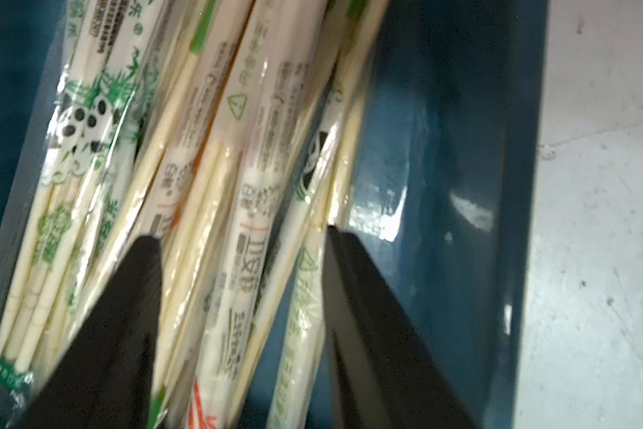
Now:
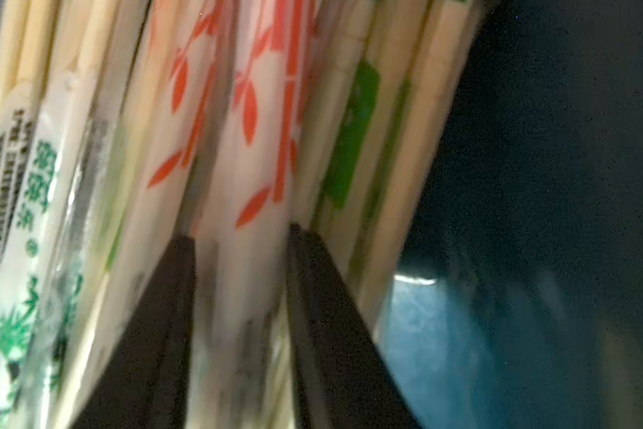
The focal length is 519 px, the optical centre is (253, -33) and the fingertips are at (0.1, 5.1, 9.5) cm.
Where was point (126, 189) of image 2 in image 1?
out of view
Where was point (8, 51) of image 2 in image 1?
out of view
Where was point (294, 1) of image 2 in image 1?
out of view
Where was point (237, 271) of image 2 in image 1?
[284, 25]
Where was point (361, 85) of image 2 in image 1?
out of view
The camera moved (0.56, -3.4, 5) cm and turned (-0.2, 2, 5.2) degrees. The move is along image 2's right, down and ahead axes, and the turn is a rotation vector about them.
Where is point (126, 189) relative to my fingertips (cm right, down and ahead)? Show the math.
In image 1: out of view, so can't triangulate
Depth ≈ 10.1 cm
Right of the camera ≈ -2.5 cm
Down from the camera ≈ 4.0 cm
Offset = (right, down, depth) - fingertips = (-2.5, 4.0, 10.1) - (0.1, 5.1, 9.5) = (-2.6, -1.1, 0.6) cm
Would the fingertips close on that exact spot? maybe
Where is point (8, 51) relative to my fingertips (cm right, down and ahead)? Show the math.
In image 1: out of view, so can't triangulate
Depth ≈ 11.0 cm
Right of the camera = (x - centre x) · depth / focal length = (8 - 253) · 11.0 / 519 = -5.2 cm
Down from the camera = (y - centre y) · depth / focal length = (51 - (-33)) · 11.0 / 519 = 1.8 cm
Offset = (right, down, depth) - fingertips = (-5.2, 1.8, 11.0) - (0.1, 5.1, 9.5) = (-5.3, -3.3, 1.5) cm
Would the fingertips close on that exact spot? no
